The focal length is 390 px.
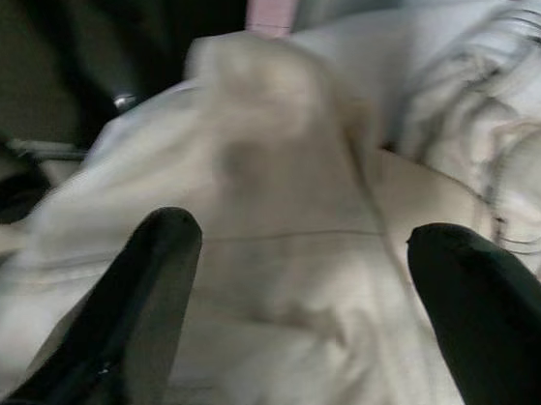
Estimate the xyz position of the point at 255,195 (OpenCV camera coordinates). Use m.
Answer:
(-0.006, -0.003, 0.151)

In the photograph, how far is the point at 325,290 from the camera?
147 millimetres

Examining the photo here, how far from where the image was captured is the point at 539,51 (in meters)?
0.160

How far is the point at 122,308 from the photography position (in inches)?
2.44

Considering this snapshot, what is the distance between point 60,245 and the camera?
0.136 metres

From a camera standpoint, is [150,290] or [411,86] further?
[411,86]

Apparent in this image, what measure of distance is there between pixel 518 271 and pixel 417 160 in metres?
0.117

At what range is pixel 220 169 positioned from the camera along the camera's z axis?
14.7 centimetres

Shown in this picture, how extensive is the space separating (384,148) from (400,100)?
0.93 inches

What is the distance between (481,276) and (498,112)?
4.96 inches

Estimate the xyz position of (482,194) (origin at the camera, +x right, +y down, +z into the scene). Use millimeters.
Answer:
(95, -3, 174)

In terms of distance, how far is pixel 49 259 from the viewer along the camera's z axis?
13.6cm

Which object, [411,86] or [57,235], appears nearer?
[57,235]

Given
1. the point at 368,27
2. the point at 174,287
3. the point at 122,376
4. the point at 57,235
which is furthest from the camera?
the point at 368,27

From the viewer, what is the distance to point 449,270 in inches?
3.27

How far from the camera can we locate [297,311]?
14.2cm

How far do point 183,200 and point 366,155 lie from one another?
0.083 meters

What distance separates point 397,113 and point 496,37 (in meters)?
0.050

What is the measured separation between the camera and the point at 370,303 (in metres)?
0.149

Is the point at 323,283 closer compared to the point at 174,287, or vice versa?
the point at 174,287

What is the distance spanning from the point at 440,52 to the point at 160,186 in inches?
5.37

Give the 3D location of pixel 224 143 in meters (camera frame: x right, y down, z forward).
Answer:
(-0.017, -0.022, 0.147)

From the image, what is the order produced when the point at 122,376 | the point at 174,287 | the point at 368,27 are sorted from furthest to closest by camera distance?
the point at 368,27
the point at 174,287
the point at 122,376
